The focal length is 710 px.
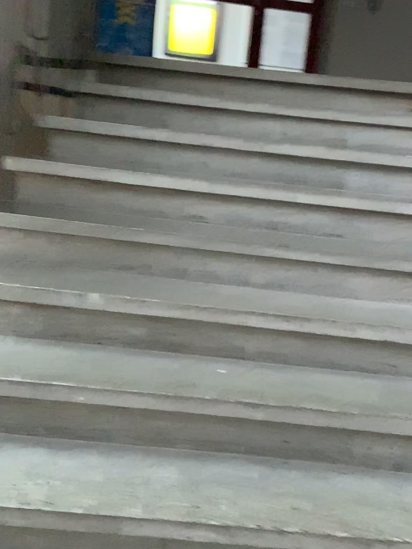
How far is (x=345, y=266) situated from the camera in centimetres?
232

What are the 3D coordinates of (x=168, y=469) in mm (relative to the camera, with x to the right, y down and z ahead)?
(-89, 465, 1687)

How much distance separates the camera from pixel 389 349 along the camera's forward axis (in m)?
2.05

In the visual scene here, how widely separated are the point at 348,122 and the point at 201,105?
0.65 m

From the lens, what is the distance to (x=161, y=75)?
333 cm

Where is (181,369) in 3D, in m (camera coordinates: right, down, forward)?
(-0.06, 0.26, 1.91)

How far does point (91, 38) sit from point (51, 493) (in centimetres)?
390

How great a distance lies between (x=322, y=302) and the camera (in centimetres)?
209

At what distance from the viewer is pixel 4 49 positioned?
3455 millimetres

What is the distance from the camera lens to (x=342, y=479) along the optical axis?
5.60 ft

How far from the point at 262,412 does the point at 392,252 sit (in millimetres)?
860

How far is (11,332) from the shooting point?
2043 mm

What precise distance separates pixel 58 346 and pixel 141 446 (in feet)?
1.28

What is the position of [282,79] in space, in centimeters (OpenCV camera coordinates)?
(35, -88, 322)

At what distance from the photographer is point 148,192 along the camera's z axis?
2.65 m

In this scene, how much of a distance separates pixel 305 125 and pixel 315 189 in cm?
52

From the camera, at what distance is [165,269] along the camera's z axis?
7.48 feet

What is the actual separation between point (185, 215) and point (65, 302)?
0.64 meters
